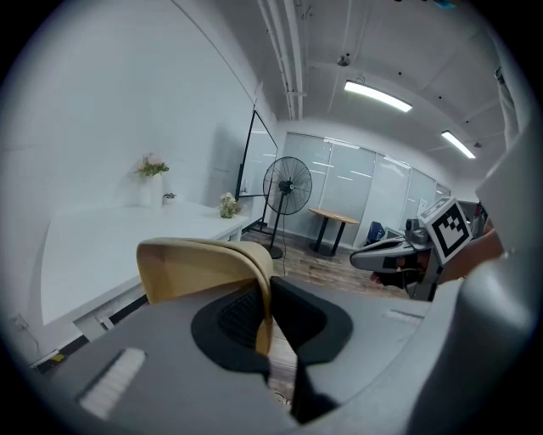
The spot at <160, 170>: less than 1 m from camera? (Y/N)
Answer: Y.
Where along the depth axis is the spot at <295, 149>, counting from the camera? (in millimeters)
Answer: 2817
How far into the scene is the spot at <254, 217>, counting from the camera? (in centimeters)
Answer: 296.8
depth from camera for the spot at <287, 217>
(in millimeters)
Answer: 3101
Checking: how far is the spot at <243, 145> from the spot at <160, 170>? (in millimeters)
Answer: 1308
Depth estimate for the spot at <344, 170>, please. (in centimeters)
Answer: 263.1
